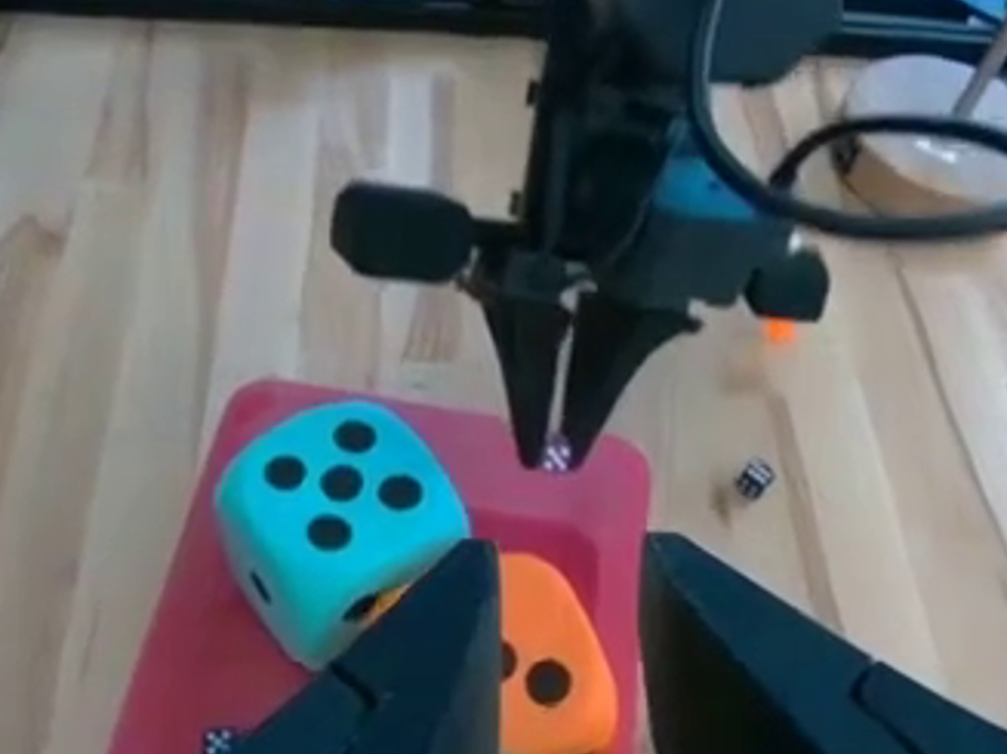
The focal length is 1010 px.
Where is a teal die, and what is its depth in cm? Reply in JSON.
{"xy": [337, 503], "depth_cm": 39.0}
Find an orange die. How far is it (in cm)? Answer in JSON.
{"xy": [555, 693], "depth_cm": 35.9}
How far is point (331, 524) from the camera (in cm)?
38.4
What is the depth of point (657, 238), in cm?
33.0
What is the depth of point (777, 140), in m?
0.66
